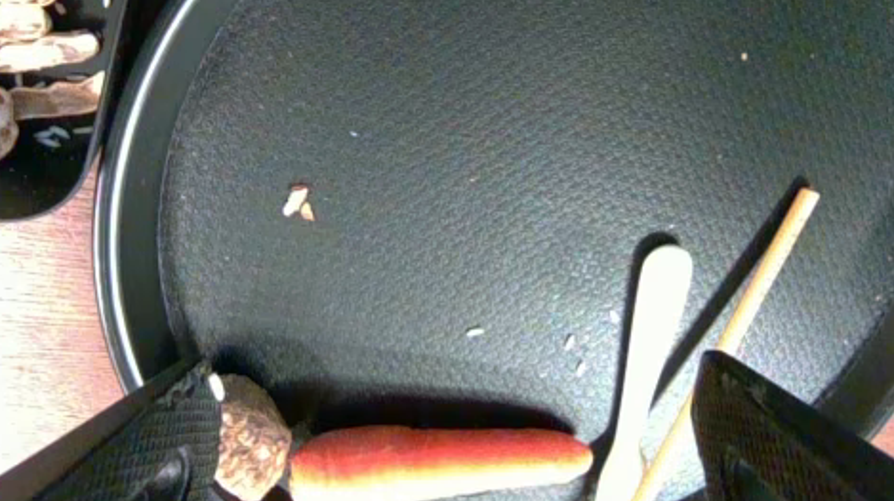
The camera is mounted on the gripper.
How far is it from the fingertips to the carrot near [441, 456]? Roughly is fine. Say it as you would aloud.
One hundred seventy-six millimetres
fingers to the shallow black tray near [79, 151] how far
Roughly is fine. Say it as you would aloud.
One hundred seventy-one millimetres
